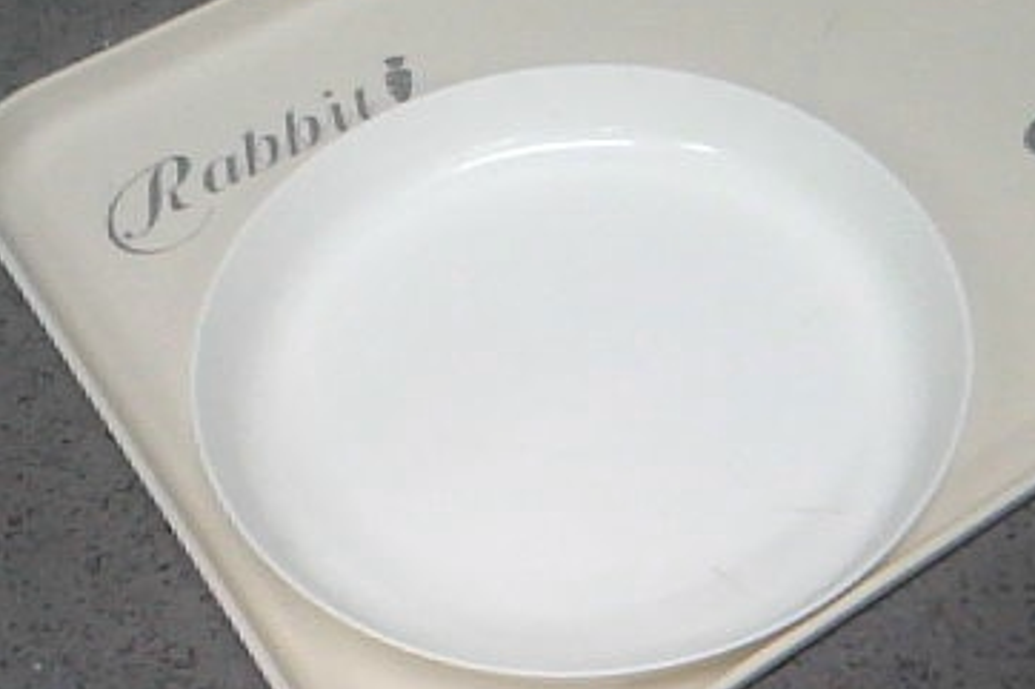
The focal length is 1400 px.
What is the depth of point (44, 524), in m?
0.341
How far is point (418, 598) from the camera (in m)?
0.317
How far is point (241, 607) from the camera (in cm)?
31.5
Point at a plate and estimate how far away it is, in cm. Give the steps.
Location: (578, 364)
Edge pixels: (192, 373), (967, 373)
Apparent size = 967 - 192 = 775 px
Actual size ≈ 18.3 cm
Depth = focal length · actual size / apparent size = 1400 · 18.3 / 775 = 33.1 cm
